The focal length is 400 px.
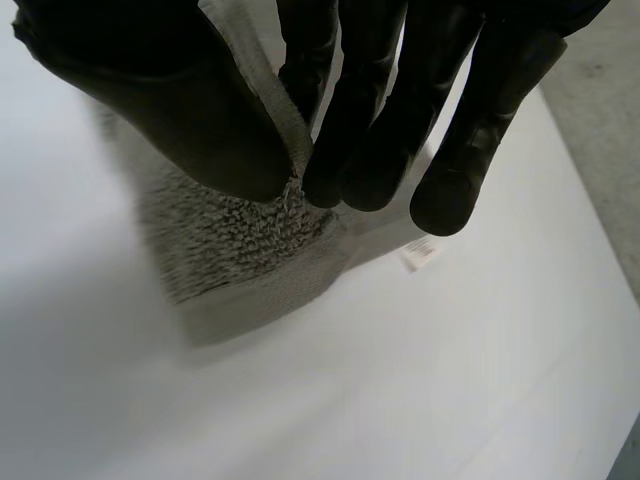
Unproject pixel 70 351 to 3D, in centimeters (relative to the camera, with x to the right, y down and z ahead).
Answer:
(-11.7, 5.5, 18.5)

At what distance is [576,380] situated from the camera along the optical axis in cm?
43.7

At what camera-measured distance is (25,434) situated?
6.73 inches

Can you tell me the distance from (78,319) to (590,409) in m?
0.513

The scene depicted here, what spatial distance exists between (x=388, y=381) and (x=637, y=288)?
0.521 meters

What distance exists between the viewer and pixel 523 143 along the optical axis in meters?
0.534

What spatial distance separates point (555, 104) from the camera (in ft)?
2.011

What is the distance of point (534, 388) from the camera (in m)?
0.390

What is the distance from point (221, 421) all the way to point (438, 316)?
0.668ft

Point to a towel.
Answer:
(240, 250)

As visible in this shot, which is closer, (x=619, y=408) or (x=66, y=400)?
(x=66, y=400)

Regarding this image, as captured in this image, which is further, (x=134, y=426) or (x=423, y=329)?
(x=423, y=329)

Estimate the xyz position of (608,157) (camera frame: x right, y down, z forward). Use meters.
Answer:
(0.431, -0.117, 0.576)

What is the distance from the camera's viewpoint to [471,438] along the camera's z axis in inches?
12.76

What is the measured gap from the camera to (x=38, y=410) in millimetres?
175

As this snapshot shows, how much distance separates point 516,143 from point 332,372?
0.424m

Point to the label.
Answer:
[420, 252]

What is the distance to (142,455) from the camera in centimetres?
19.2

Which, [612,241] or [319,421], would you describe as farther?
[612,241]
